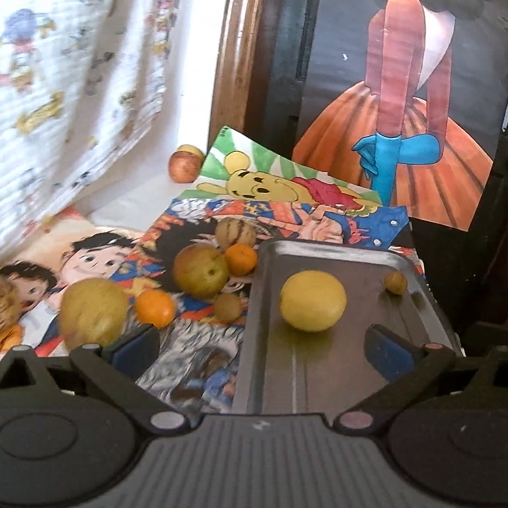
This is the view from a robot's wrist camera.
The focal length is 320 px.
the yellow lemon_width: 0.061 m
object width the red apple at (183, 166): 0.063 m
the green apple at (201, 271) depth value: 0.279 m
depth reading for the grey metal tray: 0.409 m
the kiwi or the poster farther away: the poster
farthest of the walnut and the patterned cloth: the walnut
